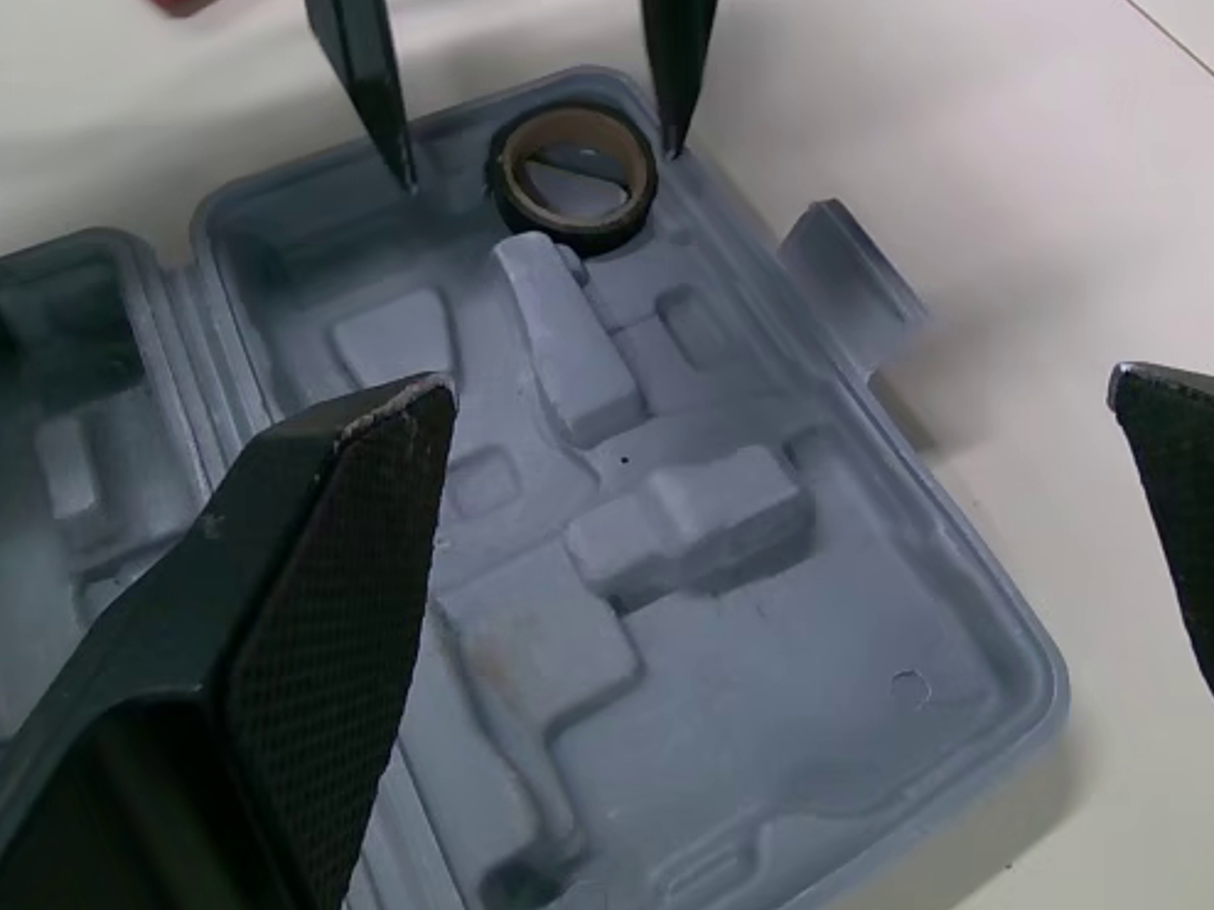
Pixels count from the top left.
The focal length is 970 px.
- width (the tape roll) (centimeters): 4.4
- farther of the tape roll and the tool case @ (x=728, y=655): tape roll
